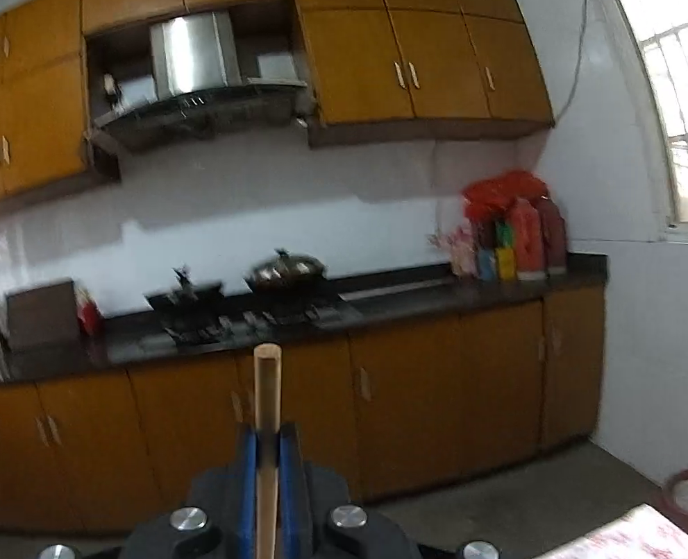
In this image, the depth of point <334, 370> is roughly 1.42 m.
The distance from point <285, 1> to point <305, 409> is 1.67 m.
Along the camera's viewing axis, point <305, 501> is 0.08 m out.
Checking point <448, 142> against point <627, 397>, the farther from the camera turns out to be point <448, 142>.
